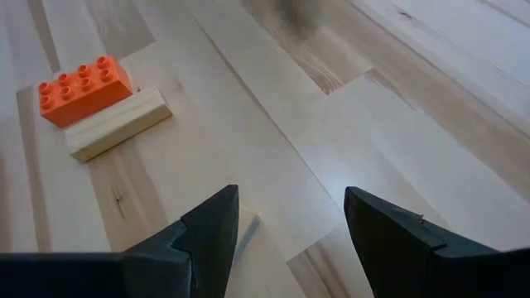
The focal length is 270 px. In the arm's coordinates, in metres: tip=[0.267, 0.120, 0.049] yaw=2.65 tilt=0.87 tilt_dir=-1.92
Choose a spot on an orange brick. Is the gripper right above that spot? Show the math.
Orange brick: at (85, 90)
Spot straight below the gripper: (303, 226)
Error right in the image ≈ -0.159 m
Error up in the image ≈ 0.103 m
Image right, in the arm's axes = (cos(yaw), sin(yaw)) = (cos(2.65), sin(2.65)) = (-0.882, 0.472)
Image up, in the arm's axes = (-sin(yaw), cos(yaw)) = (-0.472, -0.882)
Move = error right × image right + error up × image up = -0.159 × (-0.882, 0.472) + 0.103 × (-0.472, -0.882) = (0.092, -0.166) m
Target = tip + move = (0.267, 0.120) + (0.092, -0.166) = (0.359, -0.046) m
Length of the move = √(0.092² + (-0.166)²) = 0.190 m
Lined up (within 0.02 m)? 0.190 ≥ 0.02, so no
